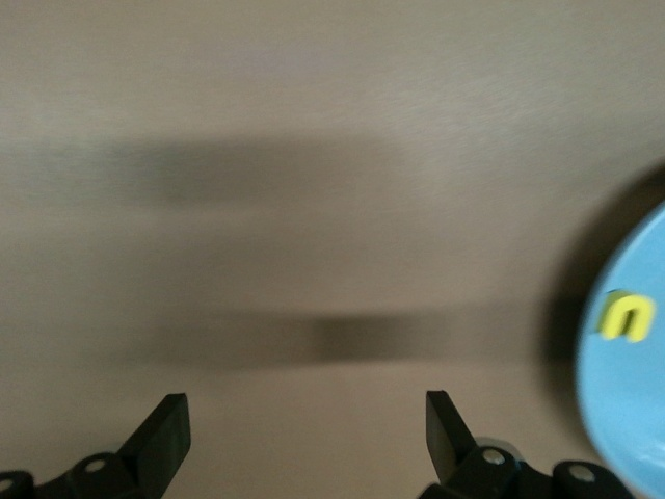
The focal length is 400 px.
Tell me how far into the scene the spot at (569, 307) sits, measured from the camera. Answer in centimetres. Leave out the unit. 20.5
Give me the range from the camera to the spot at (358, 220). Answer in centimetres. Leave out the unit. 19.8
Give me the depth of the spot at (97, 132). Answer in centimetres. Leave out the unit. 19.0
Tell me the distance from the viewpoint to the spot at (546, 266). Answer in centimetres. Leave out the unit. 20.0
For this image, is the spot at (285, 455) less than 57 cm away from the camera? Yes.
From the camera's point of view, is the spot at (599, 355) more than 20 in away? No.
